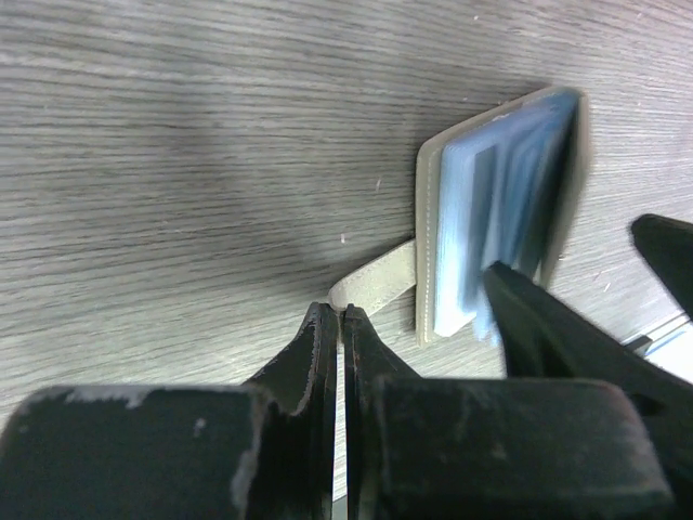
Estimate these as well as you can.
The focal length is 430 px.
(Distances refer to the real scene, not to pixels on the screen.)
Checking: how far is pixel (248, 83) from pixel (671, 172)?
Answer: 12.7 inches
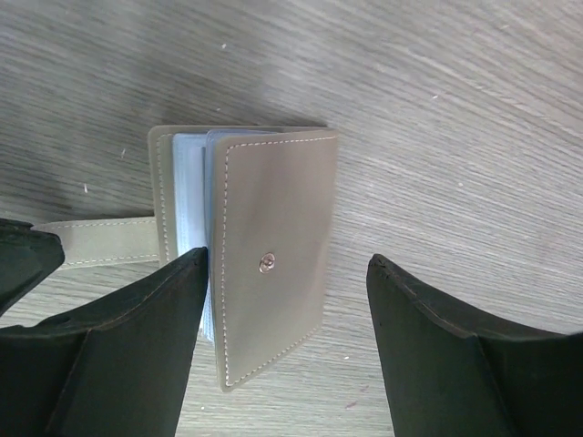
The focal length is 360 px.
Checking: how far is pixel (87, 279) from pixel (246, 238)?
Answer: 3.4 inches
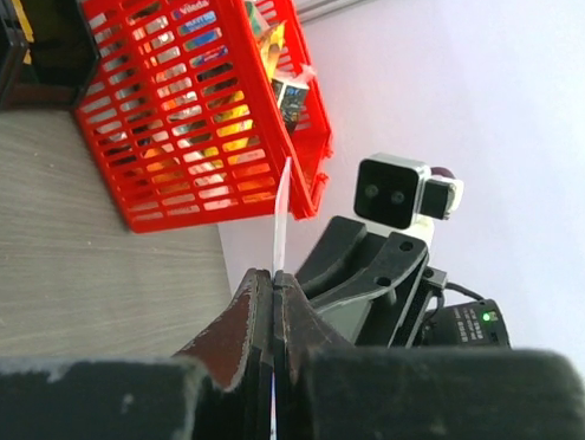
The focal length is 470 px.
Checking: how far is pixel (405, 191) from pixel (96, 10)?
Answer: 15.2 inches
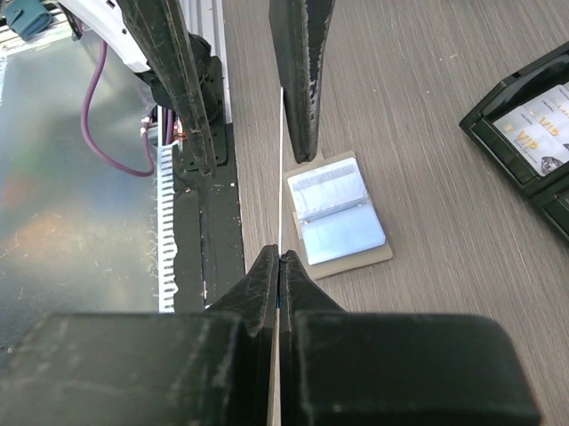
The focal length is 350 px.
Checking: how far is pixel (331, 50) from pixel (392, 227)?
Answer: 11.6 inches
